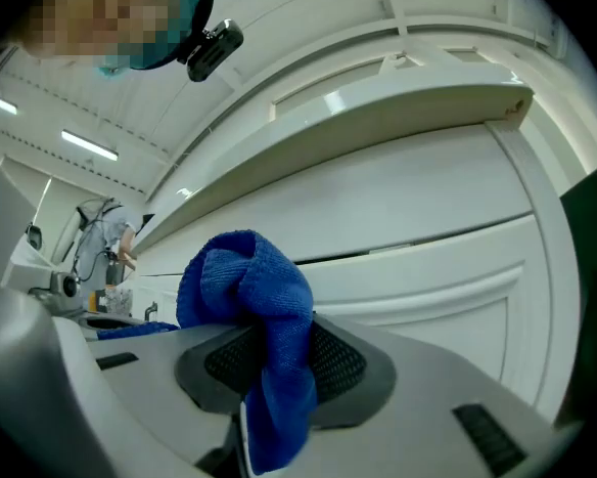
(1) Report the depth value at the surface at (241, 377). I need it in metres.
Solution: 0.065 m or so.
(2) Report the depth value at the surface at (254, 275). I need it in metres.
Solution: 0.076 m or so.
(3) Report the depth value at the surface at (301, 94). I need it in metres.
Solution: 1.152 m or so.
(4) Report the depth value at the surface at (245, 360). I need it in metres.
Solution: 0.070 m or so.
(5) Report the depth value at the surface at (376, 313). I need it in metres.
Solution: 0.094 m or so.
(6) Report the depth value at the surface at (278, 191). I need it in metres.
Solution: 0.163 m or so.
